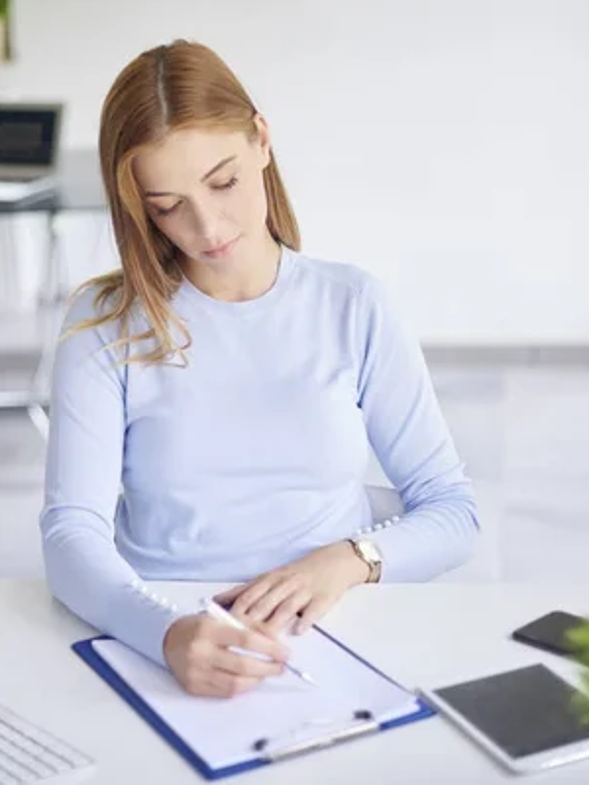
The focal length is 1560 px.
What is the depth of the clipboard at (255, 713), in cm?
121.4
